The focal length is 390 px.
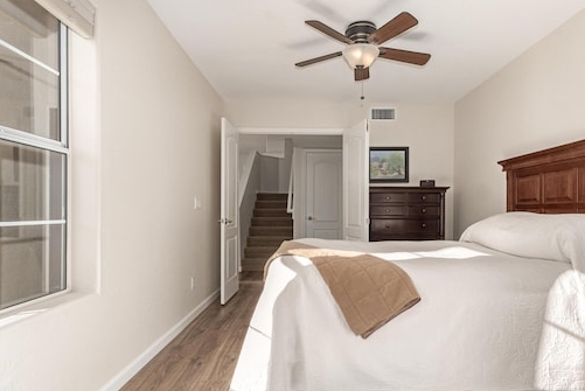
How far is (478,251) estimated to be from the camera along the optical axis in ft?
7.57

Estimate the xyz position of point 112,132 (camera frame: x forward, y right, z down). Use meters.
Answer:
(2.32, -1.02, -0.36)

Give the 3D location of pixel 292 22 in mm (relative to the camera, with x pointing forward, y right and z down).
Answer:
(3056, 6, -1313)

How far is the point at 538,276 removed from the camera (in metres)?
1.79

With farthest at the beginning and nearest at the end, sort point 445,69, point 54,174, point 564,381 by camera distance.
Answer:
1. point 445,69
2. point 54,174
3. point 564,381

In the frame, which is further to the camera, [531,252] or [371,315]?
[531,252]

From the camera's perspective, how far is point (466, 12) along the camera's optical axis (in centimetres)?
284

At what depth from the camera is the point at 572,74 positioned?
2.86 meters

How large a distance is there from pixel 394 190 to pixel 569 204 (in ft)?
6.80

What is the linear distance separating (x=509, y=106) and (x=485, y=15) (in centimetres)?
120

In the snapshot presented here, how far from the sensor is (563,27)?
2973 mm

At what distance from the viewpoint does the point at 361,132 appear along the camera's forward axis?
4480mm

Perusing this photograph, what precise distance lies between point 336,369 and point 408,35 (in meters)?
2.68

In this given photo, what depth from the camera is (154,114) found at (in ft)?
9.70

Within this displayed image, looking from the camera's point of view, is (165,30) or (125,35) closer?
(125,35)

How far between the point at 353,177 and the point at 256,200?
13.7ft

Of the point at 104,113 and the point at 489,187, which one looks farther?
the point at 489,187

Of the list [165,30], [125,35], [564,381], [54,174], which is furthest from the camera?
[165,30]

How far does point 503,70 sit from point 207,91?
311 centimetres

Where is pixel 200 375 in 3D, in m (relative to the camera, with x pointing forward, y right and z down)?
(2.49, -0.58, 1.14)

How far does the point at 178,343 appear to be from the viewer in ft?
10.2

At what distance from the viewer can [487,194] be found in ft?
13.8

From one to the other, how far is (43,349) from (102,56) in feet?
4.87
